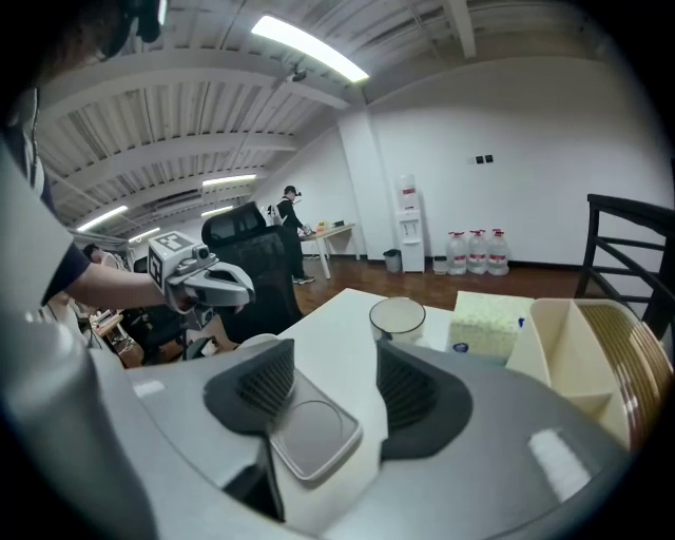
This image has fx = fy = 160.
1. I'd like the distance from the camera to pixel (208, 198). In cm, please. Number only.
422.9
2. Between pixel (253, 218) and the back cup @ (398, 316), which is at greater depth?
pixel (253, 218)
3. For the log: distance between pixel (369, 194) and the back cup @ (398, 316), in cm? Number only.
255.9
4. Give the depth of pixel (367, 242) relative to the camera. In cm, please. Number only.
279.2
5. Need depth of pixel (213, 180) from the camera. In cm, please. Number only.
295.6
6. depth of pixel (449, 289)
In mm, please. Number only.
1580
